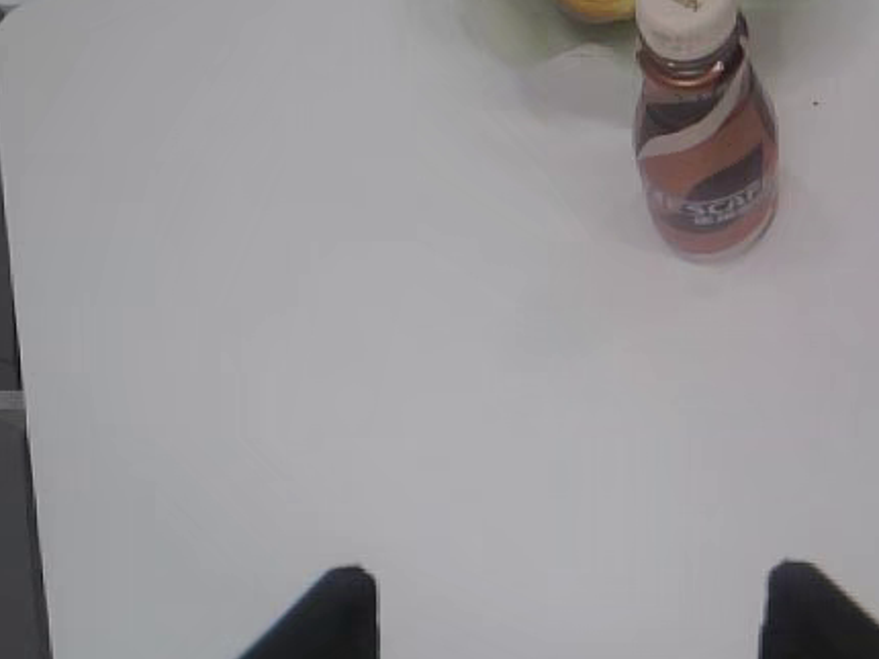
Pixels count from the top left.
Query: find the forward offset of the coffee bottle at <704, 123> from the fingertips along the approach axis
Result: 10.5 inches
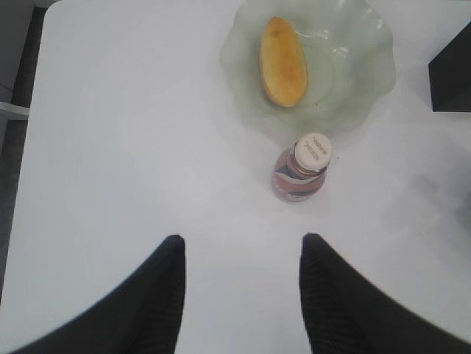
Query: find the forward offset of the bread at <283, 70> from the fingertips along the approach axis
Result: 13.9 inches
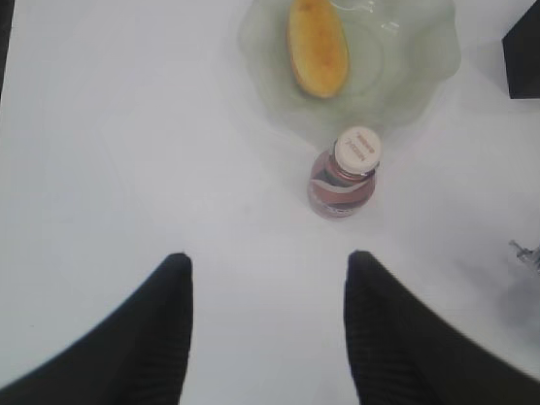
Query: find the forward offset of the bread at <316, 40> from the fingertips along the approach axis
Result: 14.9 inches
